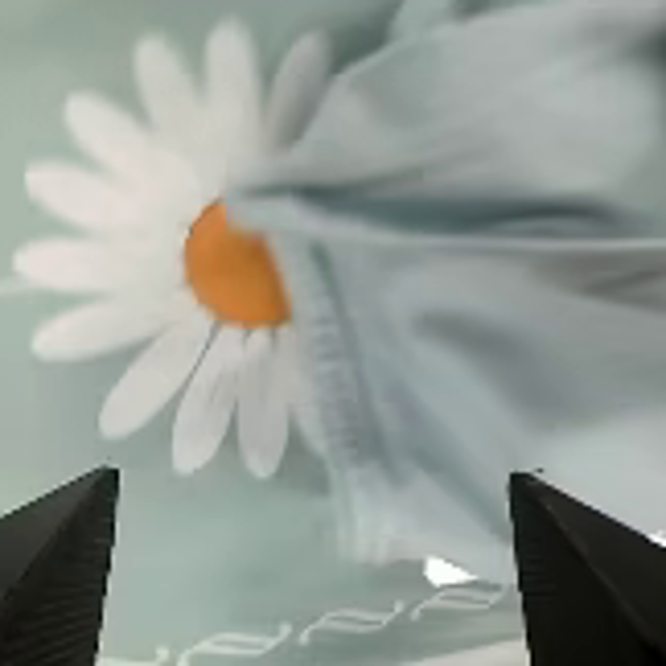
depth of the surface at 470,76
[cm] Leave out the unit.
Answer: 26.4
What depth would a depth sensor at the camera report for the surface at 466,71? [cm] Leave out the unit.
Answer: 26.3
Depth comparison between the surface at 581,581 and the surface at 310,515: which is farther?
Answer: surface at 310,515
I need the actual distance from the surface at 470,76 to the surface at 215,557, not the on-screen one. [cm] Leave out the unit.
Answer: 14.9
